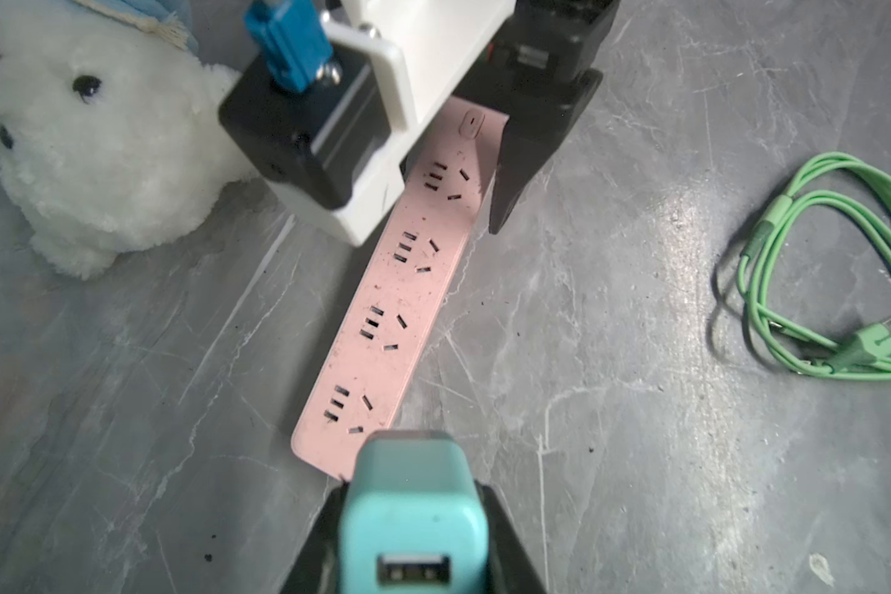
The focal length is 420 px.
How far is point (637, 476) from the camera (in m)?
0.215
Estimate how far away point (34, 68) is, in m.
0.183
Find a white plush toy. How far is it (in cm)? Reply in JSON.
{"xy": [61, 65], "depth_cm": 18.7}
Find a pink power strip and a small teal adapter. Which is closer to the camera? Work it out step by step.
Pink power strip: at (355, 399), depth: about 21.9 cm
Small teal adapter: at (413, 549), depth: about 7.0 cm
Depths: 7.0 < 21.9
Closer: small teal adapter
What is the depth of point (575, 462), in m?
0.220
